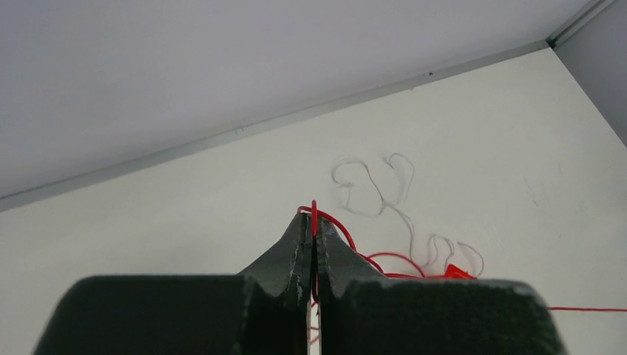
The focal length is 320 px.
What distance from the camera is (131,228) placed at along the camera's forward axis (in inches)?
17.34

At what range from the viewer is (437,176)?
549mm

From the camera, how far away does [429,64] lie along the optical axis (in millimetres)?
601

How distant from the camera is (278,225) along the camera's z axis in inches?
18.67

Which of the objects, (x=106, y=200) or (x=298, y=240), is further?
(x=106, y=200)

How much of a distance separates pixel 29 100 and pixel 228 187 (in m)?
0.24

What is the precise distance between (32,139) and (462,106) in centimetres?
65.6

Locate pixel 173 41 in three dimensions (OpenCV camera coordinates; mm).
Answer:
(-142, -137, 312)

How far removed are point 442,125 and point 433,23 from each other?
7.17 inches

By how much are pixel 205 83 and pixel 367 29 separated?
222 mm

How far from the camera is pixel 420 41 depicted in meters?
0.51

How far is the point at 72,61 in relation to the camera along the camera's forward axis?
0.29m

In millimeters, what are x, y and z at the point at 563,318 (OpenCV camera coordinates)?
(390, 219, 504)

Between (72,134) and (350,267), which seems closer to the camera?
(350,267)

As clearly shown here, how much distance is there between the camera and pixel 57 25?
0.828ft

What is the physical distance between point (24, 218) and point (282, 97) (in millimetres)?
388

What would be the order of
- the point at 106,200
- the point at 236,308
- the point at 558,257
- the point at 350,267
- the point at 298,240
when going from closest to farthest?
1. the point at 236,308
2. the point at 350,267
3. the point at 298,240
4. the point at 106,200
5. the point at 558,257

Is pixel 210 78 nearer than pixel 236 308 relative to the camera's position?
No

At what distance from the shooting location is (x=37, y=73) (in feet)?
0.93

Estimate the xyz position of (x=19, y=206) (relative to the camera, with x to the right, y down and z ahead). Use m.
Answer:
(-0.402, 0.035, 0.426)

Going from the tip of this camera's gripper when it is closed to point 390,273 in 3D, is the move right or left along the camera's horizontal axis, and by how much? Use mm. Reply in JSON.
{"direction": "right", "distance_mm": 109}

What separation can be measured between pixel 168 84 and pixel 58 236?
0.853 ft

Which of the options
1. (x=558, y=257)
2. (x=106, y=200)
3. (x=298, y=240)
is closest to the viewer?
(x=298, y=240)

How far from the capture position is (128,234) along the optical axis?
0.44 m

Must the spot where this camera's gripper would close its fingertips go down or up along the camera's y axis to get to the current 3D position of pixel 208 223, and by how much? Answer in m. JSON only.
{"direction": "down", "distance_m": 0.043}

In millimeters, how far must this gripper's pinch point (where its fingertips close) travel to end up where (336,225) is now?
342

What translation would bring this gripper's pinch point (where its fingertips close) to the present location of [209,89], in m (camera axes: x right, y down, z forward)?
(-0.135, -0.133, 0.253)
